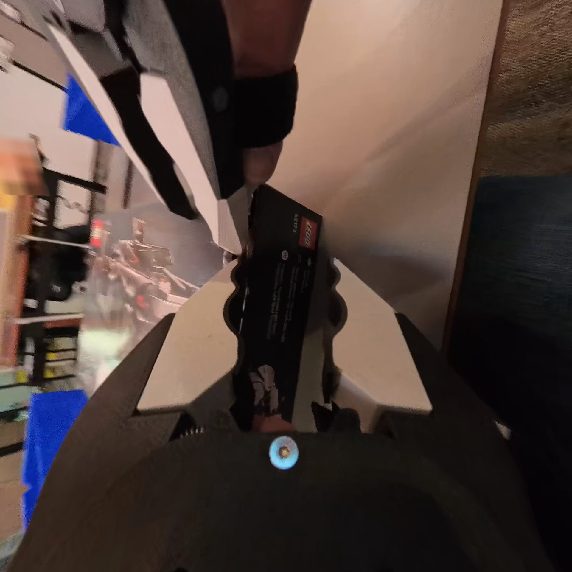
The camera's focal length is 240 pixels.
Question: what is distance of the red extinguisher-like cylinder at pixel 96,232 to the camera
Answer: 36.0 cm.

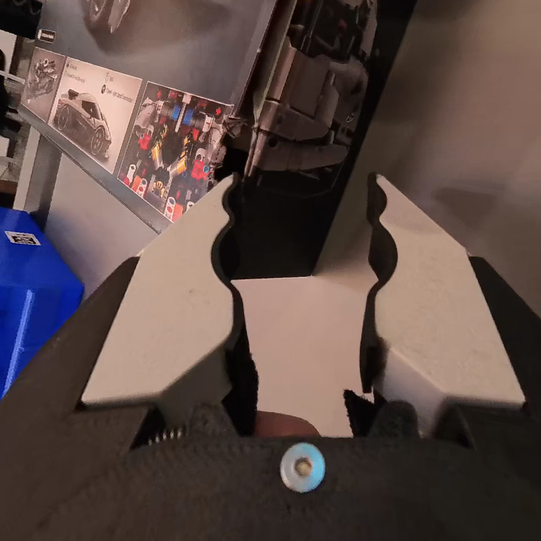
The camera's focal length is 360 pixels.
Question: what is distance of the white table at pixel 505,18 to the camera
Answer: 13.1 cm.

